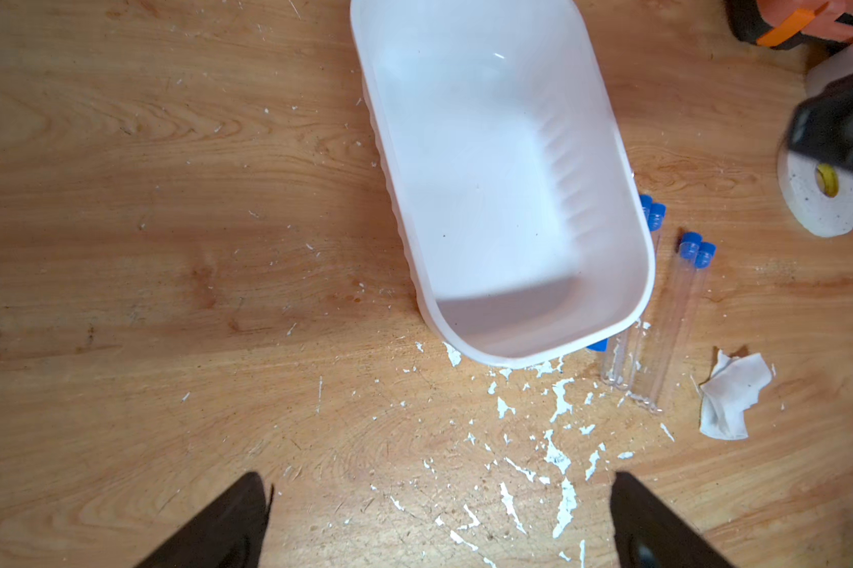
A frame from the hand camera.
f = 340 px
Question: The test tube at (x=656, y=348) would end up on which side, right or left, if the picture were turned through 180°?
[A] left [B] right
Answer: A

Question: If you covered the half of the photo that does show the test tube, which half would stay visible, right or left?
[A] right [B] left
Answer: B

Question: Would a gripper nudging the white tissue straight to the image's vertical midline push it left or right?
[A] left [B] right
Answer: A

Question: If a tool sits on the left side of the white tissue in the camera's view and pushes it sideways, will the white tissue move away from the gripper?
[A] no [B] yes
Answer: B

